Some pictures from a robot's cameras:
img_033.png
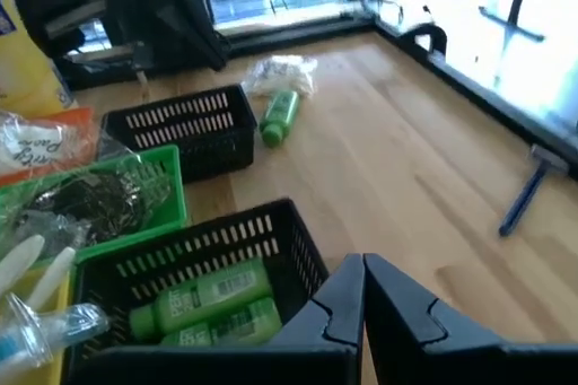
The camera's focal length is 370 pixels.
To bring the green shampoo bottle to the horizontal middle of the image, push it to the right.
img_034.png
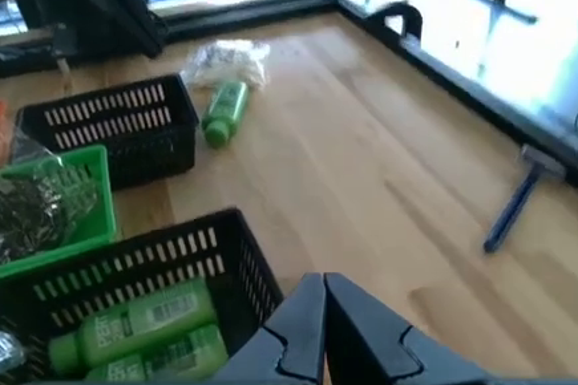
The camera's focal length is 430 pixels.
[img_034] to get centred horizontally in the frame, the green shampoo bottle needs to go right.
